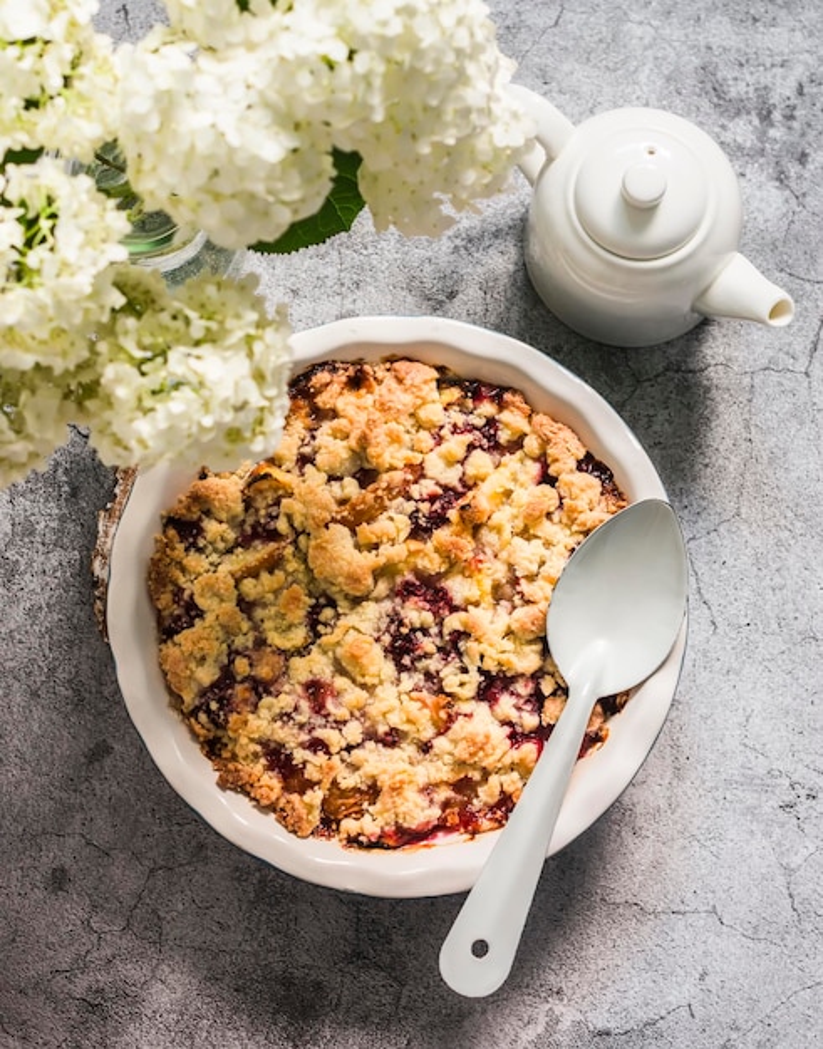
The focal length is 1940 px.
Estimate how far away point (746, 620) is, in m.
0.98
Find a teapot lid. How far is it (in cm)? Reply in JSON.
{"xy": [641, 193], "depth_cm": 85.0}
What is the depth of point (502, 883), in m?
0.84
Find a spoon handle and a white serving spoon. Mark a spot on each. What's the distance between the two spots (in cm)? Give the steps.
Spoon handle: at (513, 863), depth ~ 84.1 cm
White serving spoon: at (592, 664), depth ~ 87.7 cm
Offset in the image plane ~ 9.2 cm
Depth offset = 87.7 - 84.1 = 3.6 cm
Total distance = sqrt(offset in the image plane**2 + depth offset**2) = sqrt(9.2**2 + 3.6**2) = 9.9 cm
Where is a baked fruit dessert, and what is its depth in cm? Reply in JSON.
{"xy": [379, 604], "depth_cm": 88.6}
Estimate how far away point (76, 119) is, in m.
0.64
